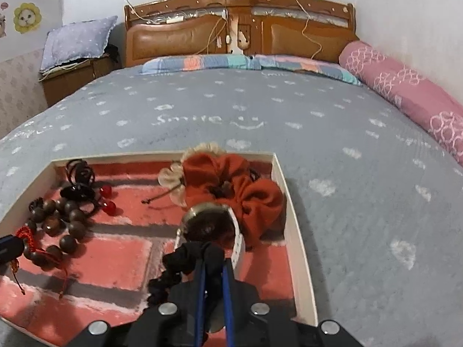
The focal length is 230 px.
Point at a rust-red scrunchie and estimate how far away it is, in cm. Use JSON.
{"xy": [255, 204], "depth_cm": 20.0}
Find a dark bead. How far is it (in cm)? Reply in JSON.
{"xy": [68, 243], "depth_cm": 19.3}
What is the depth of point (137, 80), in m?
0.963
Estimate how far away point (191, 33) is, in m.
1.274
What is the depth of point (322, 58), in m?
1.202
